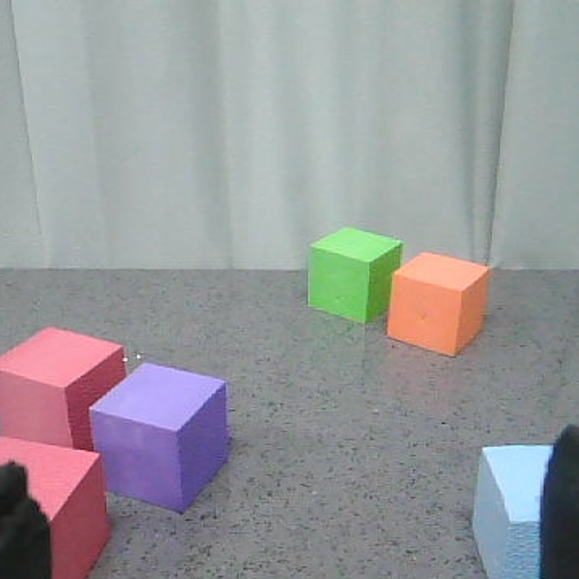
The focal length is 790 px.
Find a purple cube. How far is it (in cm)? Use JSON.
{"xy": [160, 423], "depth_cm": 45.3}
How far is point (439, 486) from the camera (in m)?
0.505
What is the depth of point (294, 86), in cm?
72.7
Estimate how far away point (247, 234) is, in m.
0.789
